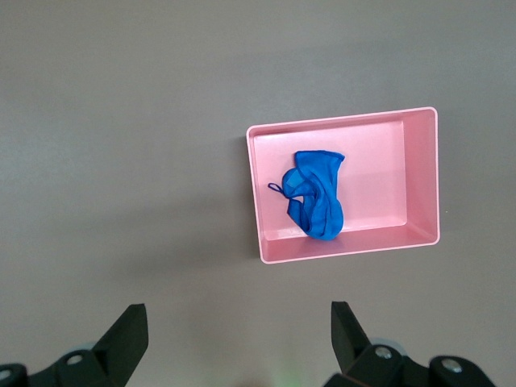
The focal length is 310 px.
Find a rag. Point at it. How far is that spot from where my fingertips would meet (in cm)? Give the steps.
Where the fingertips would meet: at (239, 308), depth ≈ 16.4 cm
Rag: at (318, 194), depth ≈ 60.0 cm
Ahead = object depth - fingertip depth = 60.0 - 16.4 = 43.6 cm
Right of the fingertips ≈ 12.4 cm
Down from the fingertips ≈ -6.0 cm
Total distance = √(ahead² + right² + down²) = √(43.6² + 12.4² + (-6.0)²) = 45.7 cm
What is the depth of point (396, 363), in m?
0.099
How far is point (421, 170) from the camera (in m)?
0.574
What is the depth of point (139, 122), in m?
0.607
